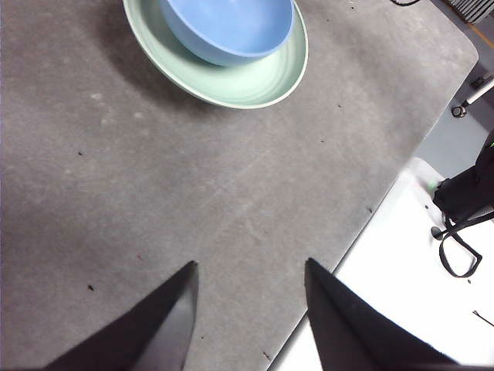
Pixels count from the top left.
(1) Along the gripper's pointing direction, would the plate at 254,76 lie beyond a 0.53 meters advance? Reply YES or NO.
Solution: NO
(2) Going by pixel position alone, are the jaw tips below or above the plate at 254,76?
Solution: below
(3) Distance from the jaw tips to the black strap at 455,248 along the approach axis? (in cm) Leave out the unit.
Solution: 30.1
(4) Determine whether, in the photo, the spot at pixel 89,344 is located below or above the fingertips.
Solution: below
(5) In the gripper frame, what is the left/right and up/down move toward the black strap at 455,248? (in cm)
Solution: right 26.6, down 16.9
